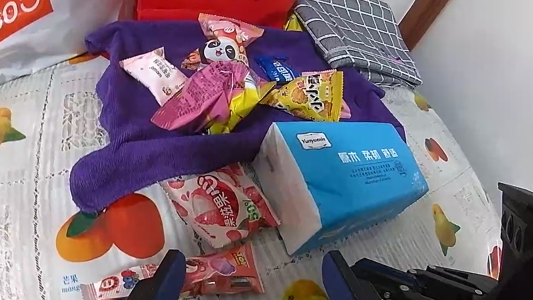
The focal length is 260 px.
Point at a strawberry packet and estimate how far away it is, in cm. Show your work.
Position in the image: (220, 207)
Endpoints: (207, 173), (236, 242)
Apparent size = sqrt((236 - 207)**2 + (242 - 173)**2) = 75 px
True size ~ 5.6 cm
Depth = focal length * true size / apparent size = 260 * 5.6 / 75 = 19.4 cm
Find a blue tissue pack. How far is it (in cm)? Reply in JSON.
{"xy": [343, 181], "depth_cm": 17.9}
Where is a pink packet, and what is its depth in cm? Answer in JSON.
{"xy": [224, 275], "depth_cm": 15.4}
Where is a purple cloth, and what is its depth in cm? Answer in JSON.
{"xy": [131, 147], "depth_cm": 16.5}
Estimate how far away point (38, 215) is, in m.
0.149
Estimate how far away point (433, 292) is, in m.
0.152
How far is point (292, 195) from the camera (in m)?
0.184
